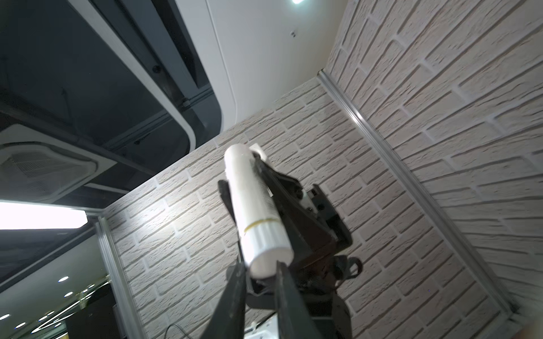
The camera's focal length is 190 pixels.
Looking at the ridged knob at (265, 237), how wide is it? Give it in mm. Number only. 22
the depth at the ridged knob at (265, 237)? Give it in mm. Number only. 91
